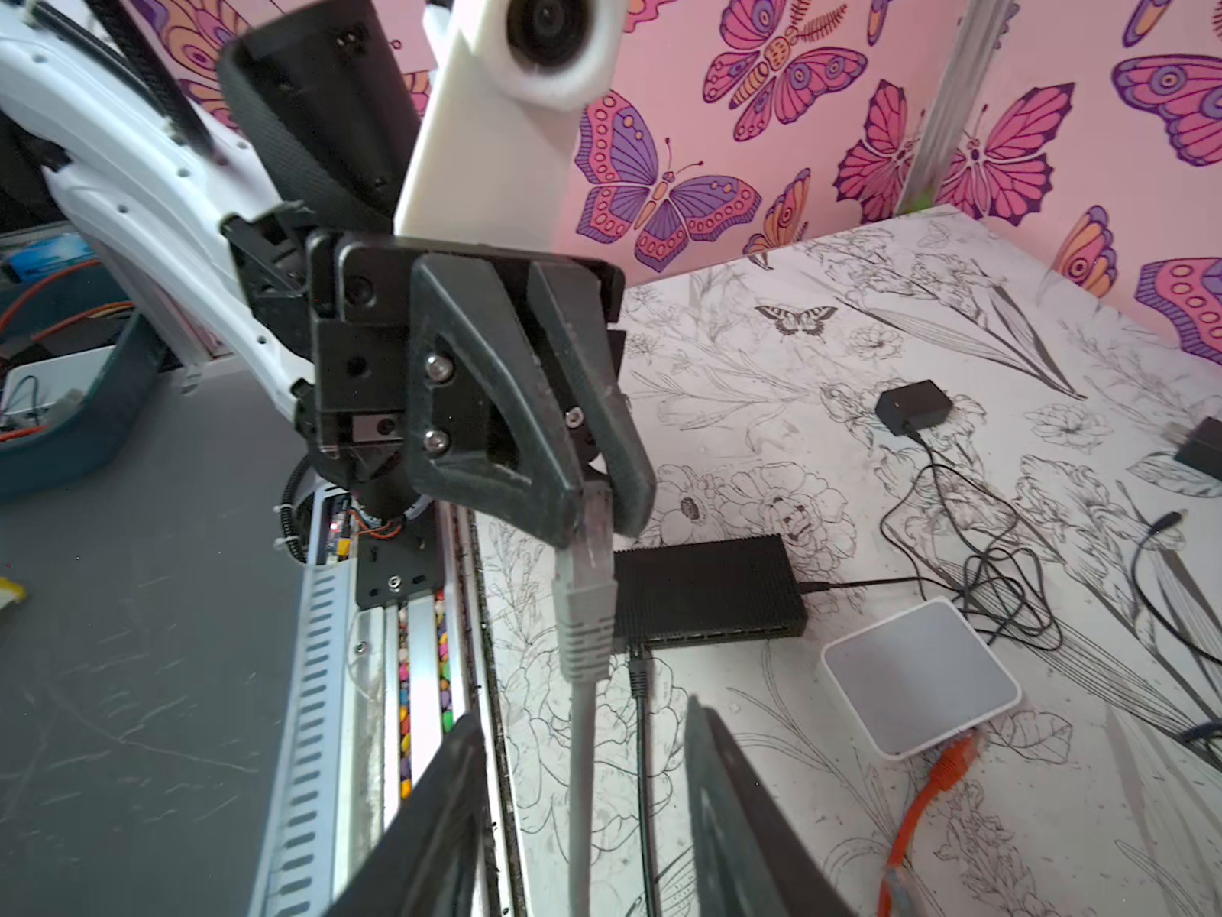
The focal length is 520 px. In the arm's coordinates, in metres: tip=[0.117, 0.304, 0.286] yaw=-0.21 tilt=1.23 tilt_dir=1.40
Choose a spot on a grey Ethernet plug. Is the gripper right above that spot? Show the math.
Grey Ethernet plug: at (586, 587)
Where the gripper would land: (628, 895)
Error right in the picture ≈ 0.002 m
Error up in the picture ≈ 0.028 m
Picture right, in the arm's axes = (cos(yaw), sin(yaw)) = (cos(-0.21), sin(-0.21)) = (0.978, -0.208)
Picture up, in the arm's axes = (-sin(yaw), cos(yaw)) = (0.208, 0.978)
Move = error right * picture right + error up * picture up = 0.002 * (0.978, -0.208) + 0.028 * (0.208, 0.978) = (0.008, 0.027) m
New position = tip + move = (0.117, 0.304) + (0.008, 0.027) = (0.125, 0.331) m
Length of the move = sqrt(0.008^2 + 0.027^2) = 0.028 m
Lined up (within 0.02 m)? 0.028 >= 0.02, so no
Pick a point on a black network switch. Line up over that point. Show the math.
Black network switch: at (704, 587)
Where the gripper would land: (628, 895)
Error right in the picture ≈ 0.068 m
Error up in the picture ≈ 0.162 m
Picture right, in the arm's axes = (cos(yaw), sin(yaw)) = (cos(-0.21), sin(-0.21)) = (0.978, -0.208)
Picture up, in the arm's axes = (-sin(yaw), cos(yaw)) = (0.208, 0.978)
Move = error right * picture right + error up * picture up = 0.068 * (0.978, -0.208) + 0.162 * (0.208, 0.978) = (0.100, 0.144) m
New position = tip + move = (0.117, 0.304) + (0.100, 0.144) = (0.217, 0.448) m
Length of the move = sqrt(0.100^2 + 0.144^2) = 0.175 m
Already lined up (within 0.02 m)? 0.175 >= 0.02, so no
